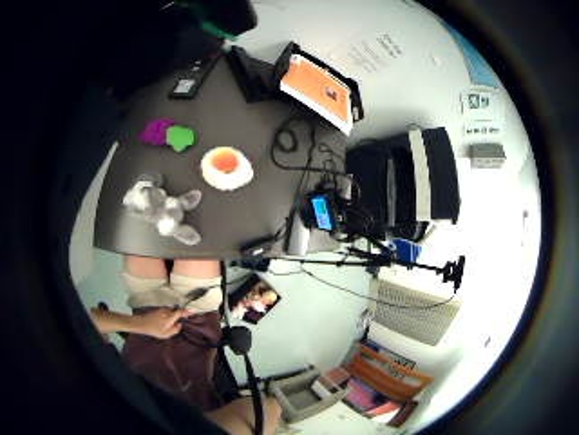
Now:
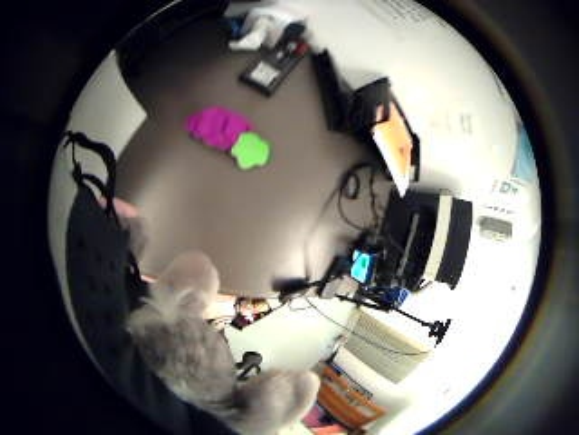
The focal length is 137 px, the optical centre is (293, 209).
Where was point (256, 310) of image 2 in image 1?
[265, 301]
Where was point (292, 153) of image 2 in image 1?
[217, 130]
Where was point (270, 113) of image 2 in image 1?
[195, 109]
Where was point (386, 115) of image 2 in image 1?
[285, 68]
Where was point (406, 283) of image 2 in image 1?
[403, 232]
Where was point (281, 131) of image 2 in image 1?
[205, 118]
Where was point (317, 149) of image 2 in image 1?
[240, 120]
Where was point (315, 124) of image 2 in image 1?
[235, 103]
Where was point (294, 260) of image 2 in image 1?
[244, 217]
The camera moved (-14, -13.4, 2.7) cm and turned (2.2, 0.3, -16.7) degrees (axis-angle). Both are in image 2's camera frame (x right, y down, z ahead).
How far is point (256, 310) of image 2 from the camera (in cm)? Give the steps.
In image 1: (265, 301)
Lens distortion: too large to triangulate
Depth ~ 88.6 cm
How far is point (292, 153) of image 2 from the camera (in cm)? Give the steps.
In image 1: (217, 130)
Lens distortion: too large to triangulate
Depth ~ 29.7 cm
